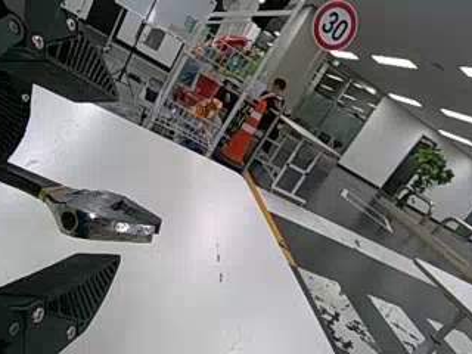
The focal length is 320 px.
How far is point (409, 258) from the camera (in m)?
4.358
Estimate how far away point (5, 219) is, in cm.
28.4
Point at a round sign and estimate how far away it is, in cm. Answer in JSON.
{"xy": [335, 24], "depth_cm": 296.7}
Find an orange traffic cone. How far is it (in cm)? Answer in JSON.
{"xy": [235, 151], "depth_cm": 344.2}
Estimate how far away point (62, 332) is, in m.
0.134
